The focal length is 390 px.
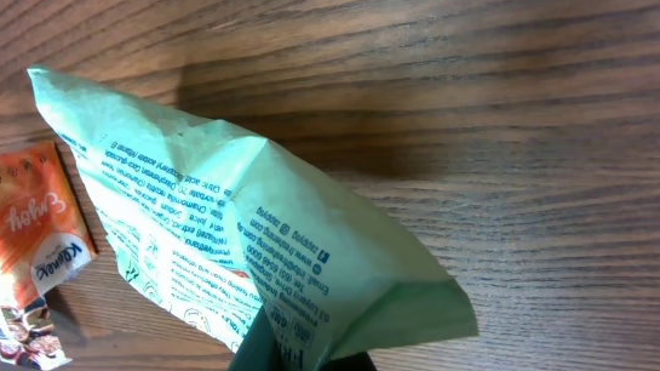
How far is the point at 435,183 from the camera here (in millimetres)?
140

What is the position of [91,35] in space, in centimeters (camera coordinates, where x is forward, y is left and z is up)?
(16.6, 10.5, 6.6)

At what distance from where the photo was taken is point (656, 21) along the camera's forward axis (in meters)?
0.10

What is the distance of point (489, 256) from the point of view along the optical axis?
143 millimetres

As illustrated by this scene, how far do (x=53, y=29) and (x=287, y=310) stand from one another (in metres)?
0.18

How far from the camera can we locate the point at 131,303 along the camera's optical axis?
238mm

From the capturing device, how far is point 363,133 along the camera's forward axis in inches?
5.54

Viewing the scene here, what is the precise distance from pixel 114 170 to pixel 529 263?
13.7 centimetres

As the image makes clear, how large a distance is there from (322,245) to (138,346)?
239mm

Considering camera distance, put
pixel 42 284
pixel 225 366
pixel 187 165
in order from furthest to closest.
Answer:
pixel 225 366 > pixel 42 284 > pixel 187 165

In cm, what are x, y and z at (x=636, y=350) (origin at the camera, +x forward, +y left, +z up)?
(13.9, -10.4, -5.6)

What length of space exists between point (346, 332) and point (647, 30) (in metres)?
0.11

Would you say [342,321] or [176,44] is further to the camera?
[176,44]

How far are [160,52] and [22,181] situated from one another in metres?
0.10

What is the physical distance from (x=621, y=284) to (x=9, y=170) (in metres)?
0.26

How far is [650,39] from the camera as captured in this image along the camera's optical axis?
0.10 m

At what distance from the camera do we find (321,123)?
0.476 ft

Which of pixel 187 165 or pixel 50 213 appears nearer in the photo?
pixel 187 165

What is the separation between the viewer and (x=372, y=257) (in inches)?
2.91

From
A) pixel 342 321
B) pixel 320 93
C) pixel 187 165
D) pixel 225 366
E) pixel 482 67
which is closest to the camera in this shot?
pixel 342 321

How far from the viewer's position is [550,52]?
112mm

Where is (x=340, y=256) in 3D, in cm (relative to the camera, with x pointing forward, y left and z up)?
(7.4, -0.2, -1.3)

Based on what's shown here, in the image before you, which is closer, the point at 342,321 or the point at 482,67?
the point at 342,321
